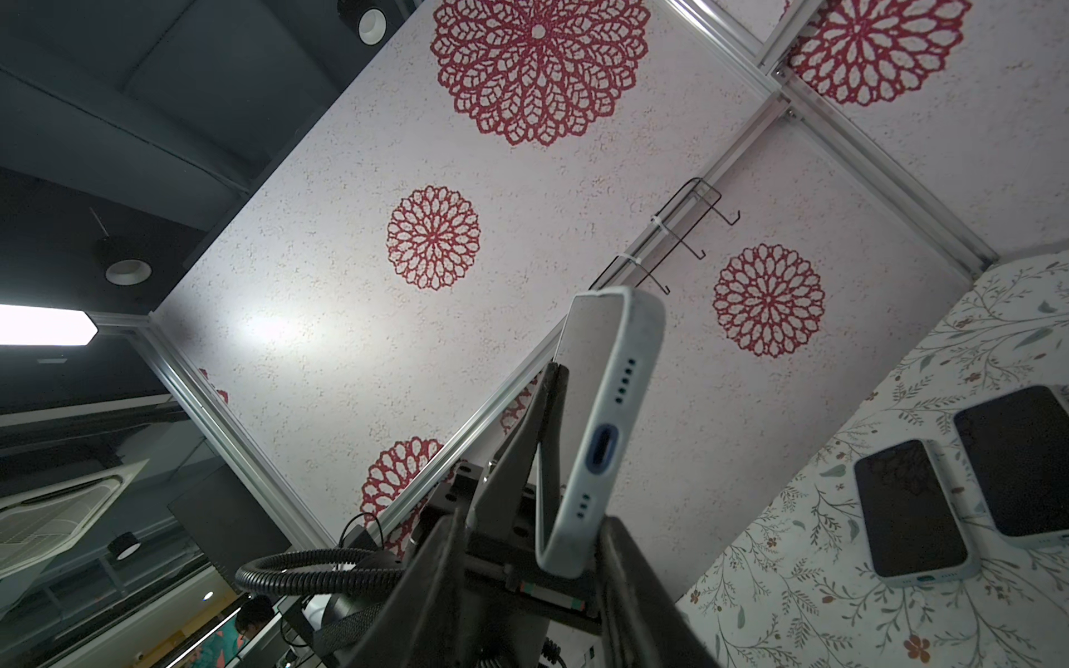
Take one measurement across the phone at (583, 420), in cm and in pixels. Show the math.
Physical span ≈ 7.1 cm
Edges: (537, 561), (628, 287)
Apparent span = √((628 − 537)² + (561 − 287)²) = 289 px
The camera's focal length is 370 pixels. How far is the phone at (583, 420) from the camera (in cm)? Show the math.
Distance = focal length × physical span ÷ apparent span = 370 × 7.1 ÷ 289 = 9.1 cm
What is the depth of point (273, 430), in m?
0.66
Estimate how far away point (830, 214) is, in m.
0.60
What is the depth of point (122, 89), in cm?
201.9
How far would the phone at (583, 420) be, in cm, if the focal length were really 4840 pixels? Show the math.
Distance = focal length × physical span ÷ apparent span = 4840 × 7.1 ÷ 289 = 118.9 cm
